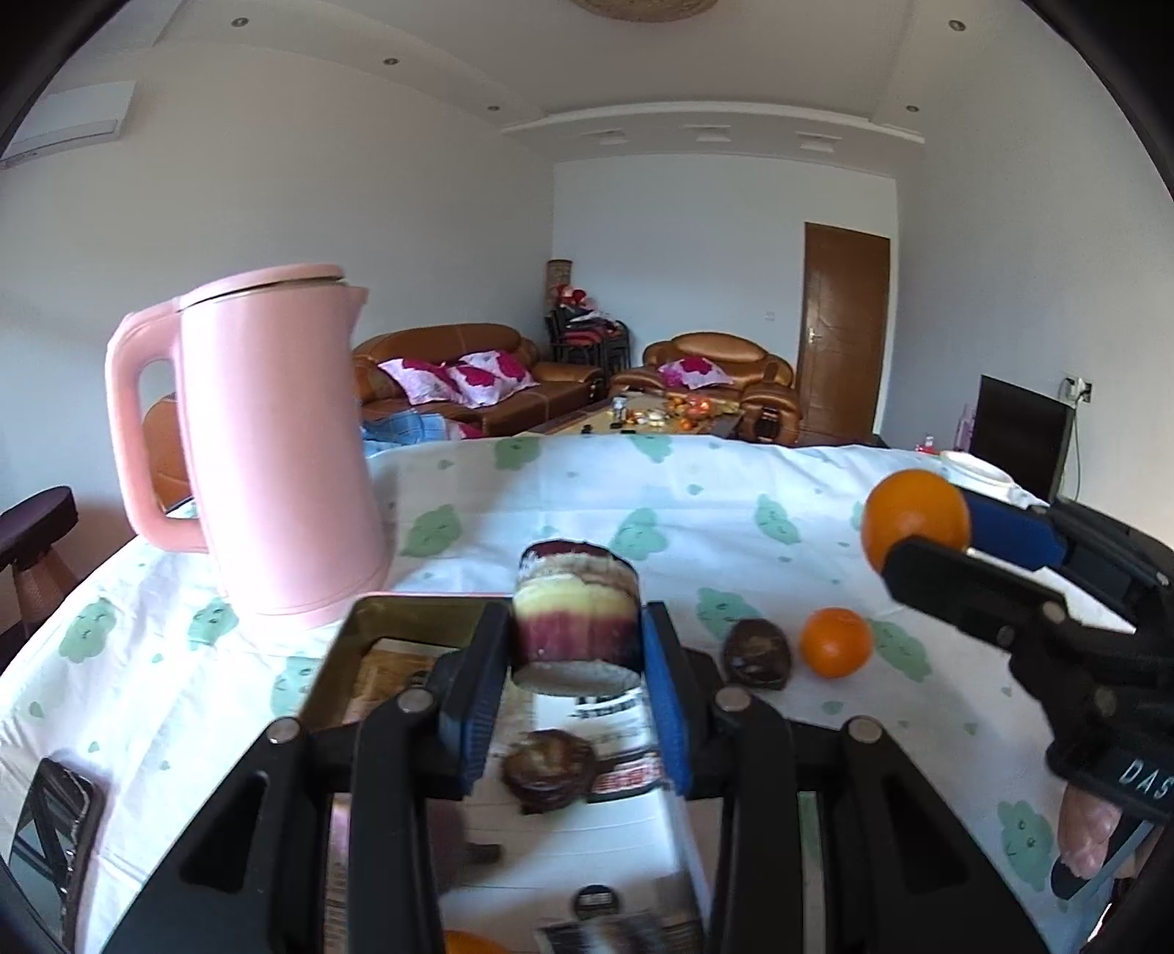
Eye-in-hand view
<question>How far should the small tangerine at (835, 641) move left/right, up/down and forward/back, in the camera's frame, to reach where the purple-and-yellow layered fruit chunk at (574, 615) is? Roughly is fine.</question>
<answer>15 cm to the left / 5 cm up / 11 cm back</answer>
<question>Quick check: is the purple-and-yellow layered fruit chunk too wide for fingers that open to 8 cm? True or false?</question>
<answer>false</answer>
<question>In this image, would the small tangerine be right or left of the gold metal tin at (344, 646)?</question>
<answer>right</answer>
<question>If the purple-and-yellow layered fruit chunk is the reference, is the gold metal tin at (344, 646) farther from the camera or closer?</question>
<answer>farther</answer>
